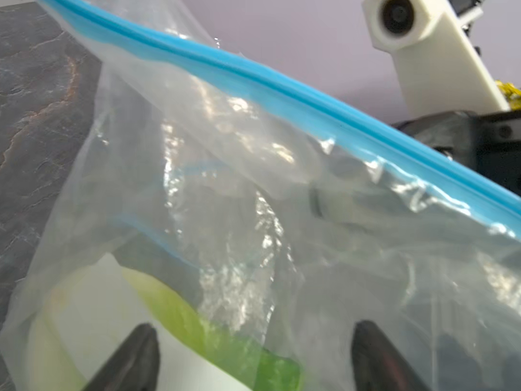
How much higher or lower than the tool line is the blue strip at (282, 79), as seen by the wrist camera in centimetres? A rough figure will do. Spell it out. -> six centimetres up
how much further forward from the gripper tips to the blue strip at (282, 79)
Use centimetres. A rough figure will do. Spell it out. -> three centimetres
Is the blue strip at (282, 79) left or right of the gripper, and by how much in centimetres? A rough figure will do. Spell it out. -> one centimetre right
